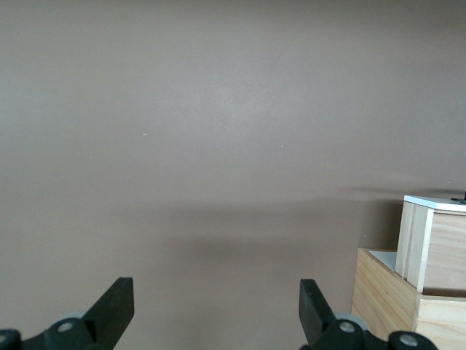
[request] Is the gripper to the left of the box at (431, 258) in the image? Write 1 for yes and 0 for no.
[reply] 1
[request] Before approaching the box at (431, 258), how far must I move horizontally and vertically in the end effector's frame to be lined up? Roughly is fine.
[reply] right: 32 centimetres, then down: 9 centimetres
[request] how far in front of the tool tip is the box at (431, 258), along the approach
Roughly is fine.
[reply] 28 centimetres
